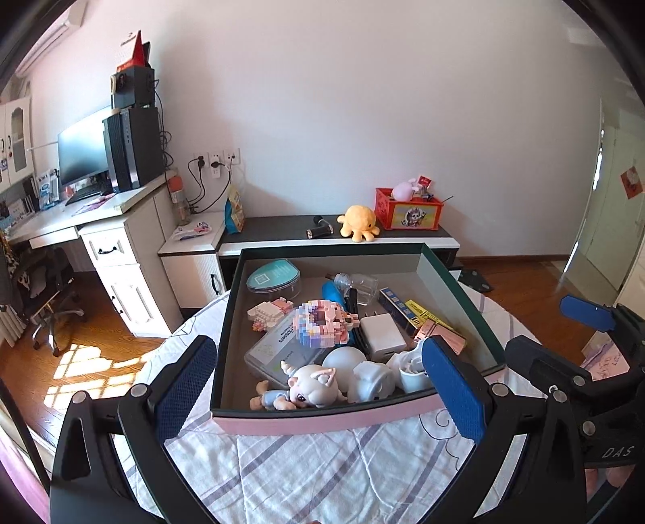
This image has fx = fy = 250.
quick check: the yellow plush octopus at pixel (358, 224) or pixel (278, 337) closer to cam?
It looks like pixel (278, 337) is nearer.
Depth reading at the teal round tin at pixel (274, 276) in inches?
It's roughly 12.7 inches from the lens.
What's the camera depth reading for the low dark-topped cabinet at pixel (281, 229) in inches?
Somewhere near 47.8 inches.
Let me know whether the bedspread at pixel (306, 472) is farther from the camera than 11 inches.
nope
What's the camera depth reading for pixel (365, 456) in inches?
Maybe 6.7 inches.
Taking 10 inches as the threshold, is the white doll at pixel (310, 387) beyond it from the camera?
nope
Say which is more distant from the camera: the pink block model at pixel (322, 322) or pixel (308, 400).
The pink block model at pixel (322, 322) is the more distant one.
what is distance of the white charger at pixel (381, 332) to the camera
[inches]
Somewhere near 10.4 inches.
